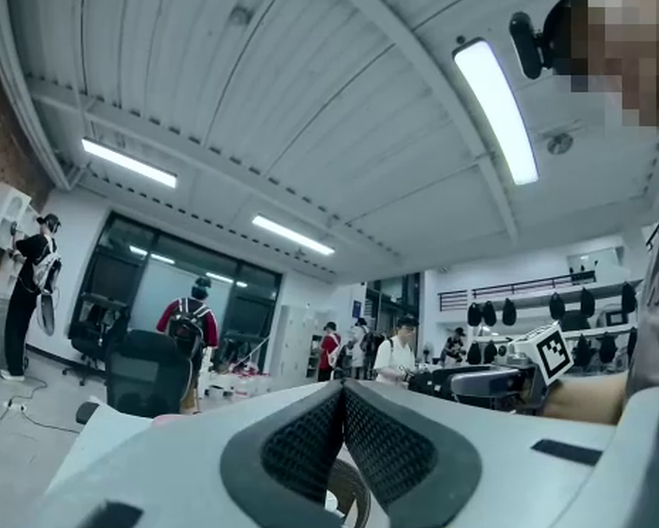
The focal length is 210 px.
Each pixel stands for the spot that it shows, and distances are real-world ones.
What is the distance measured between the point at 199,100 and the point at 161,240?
2.981m

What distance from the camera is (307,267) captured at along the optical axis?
4.835 metres

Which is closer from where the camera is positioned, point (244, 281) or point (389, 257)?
point (389, 257)

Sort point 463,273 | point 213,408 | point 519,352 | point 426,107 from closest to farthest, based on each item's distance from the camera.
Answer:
point 519,352, point 426,107, point 213,408, point 463,273

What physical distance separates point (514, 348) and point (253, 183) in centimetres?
255.0

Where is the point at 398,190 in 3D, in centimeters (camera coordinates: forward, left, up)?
(229.8, -77.1, 83.1)

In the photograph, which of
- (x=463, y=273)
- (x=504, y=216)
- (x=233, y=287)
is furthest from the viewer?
(x=463, y=273)

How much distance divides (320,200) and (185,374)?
230.9 cm

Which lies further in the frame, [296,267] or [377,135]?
[296,267]

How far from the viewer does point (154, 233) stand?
11.069ft

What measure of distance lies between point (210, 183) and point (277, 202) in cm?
102.4

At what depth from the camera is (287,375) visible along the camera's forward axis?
11.813ft

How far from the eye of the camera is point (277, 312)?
4301 mm

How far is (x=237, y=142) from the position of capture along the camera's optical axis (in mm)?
1929

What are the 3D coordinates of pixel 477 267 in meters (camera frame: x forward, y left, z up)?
(5.875, -4.608, -0.074)

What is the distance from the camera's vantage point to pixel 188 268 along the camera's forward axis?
368.3 cm

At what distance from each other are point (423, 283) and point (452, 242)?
3.251 meters

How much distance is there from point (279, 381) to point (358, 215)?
3.107 m

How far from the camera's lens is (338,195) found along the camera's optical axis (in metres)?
2.546

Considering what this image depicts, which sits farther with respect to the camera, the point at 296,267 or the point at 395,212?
the point at 296,267

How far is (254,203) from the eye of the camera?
9.622 ft

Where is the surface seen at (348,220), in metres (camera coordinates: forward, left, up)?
(3.040, -0.273, 0.623)

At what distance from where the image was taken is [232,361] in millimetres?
3760
